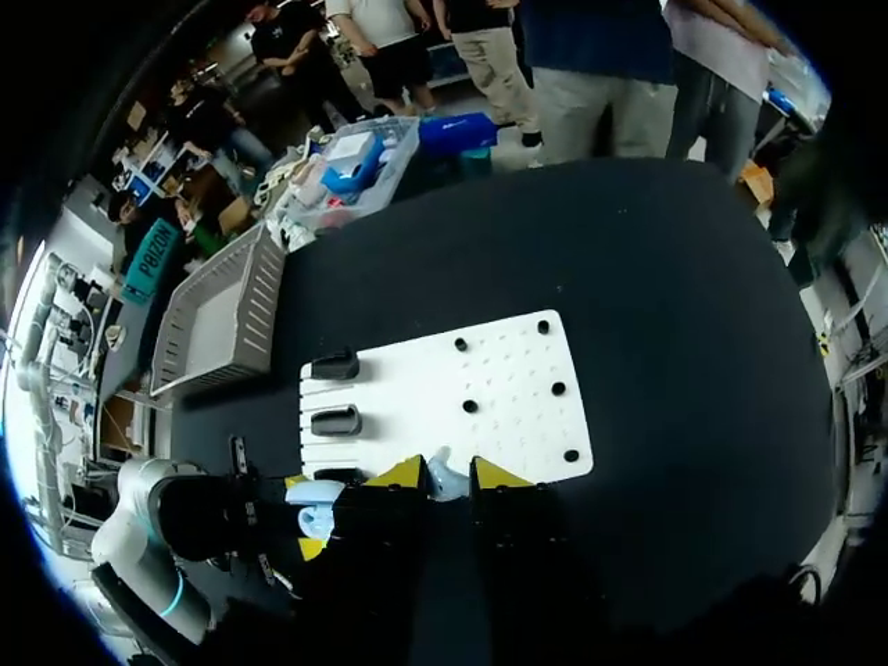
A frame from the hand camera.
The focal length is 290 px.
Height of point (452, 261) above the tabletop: 0.0 inches.
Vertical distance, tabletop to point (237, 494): 4.7 inches.
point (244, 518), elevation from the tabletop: 4.6 inches.
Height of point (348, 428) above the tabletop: 1.3 inches.
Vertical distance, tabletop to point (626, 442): 0.0 inches.
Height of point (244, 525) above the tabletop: 4.7 inches.
